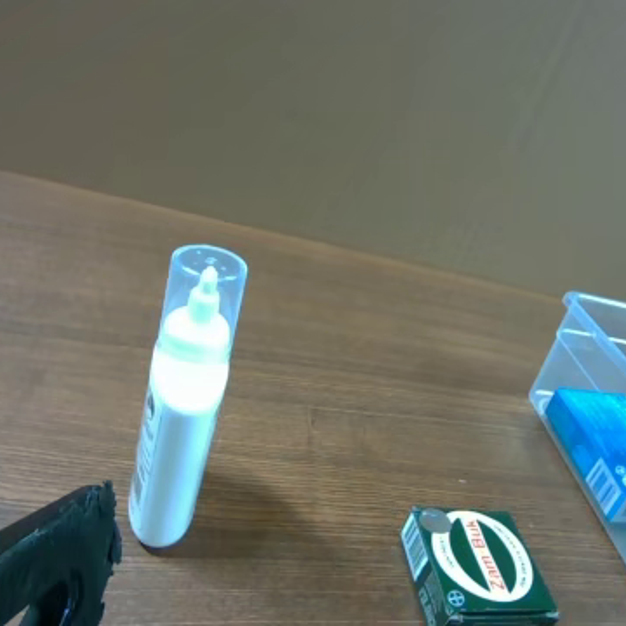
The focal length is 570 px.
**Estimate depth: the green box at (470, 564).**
0.281 meters.

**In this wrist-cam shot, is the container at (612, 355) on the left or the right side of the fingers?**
Right.

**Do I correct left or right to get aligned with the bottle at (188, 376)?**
Left.

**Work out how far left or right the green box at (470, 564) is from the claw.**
0.039 meters to the right.

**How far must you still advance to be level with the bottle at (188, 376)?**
0.115 meters.

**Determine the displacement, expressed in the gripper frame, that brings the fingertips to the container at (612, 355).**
0.155 meters to the right, 0.128 meters down and 0.273 meters forward.

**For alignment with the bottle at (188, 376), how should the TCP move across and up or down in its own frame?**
0.079 meters to the left and 0.046 meters down.

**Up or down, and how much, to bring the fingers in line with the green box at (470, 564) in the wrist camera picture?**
0.163 meters down.

